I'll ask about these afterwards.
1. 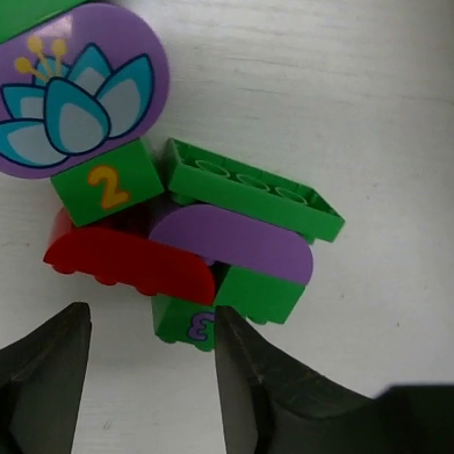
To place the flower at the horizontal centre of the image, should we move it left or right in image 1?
Right
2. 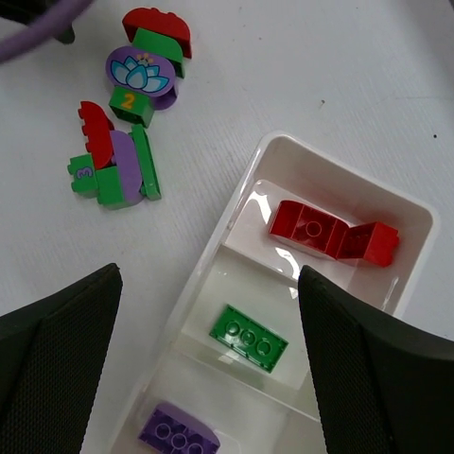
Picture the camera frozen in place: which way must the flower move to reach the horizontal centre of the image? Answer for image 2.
Right
